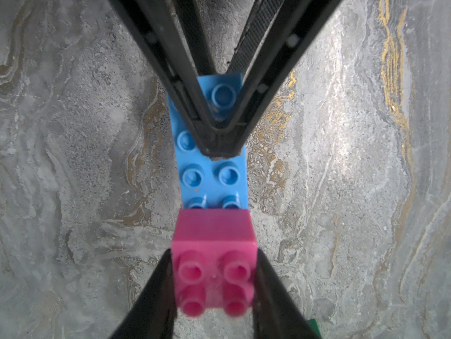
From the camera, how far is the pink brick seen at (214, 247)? 0.077 m, roughly.
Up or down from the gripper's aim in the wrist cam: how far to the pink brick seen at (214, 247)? That's 0.021 m up, gripper frame.
